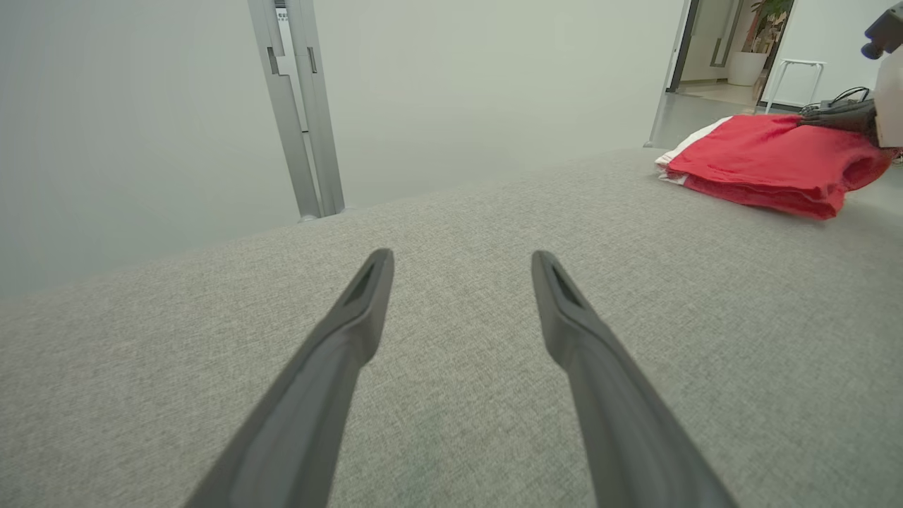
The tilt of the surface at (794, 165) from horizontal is 26 degrees.
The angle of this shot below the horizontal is 32 degrees.
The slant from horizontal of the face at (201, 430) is 0 degrees.
